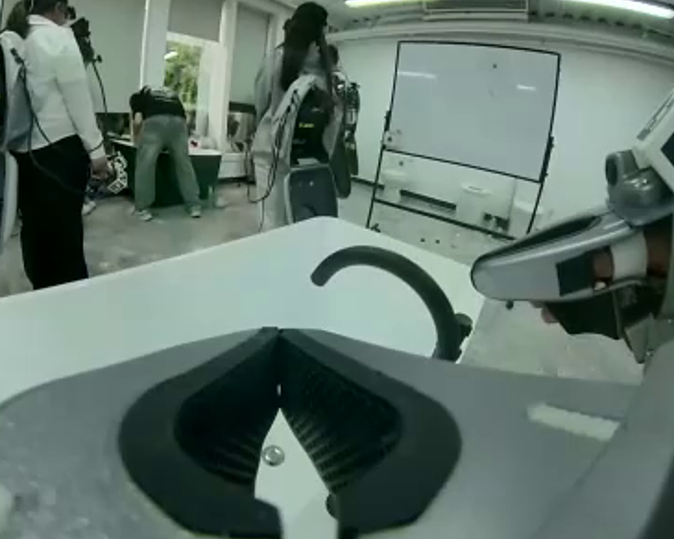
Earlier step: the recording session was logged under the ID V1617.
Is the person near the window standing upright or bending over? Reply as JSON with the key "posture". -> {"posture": "bending over"}
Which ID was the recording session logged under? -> The recording session was logged under the ID V1617.
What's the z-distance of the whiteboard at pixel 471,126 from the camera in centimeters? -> 179cm.
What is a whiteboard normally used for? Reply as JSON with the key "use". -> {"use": "writing and drawing with erasable markers"}
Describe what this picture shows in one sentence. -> A wrist or gripper camera looks past dark gripper jaws and a white tabletop into a bright room where several people stand or work near a window and a framed board.
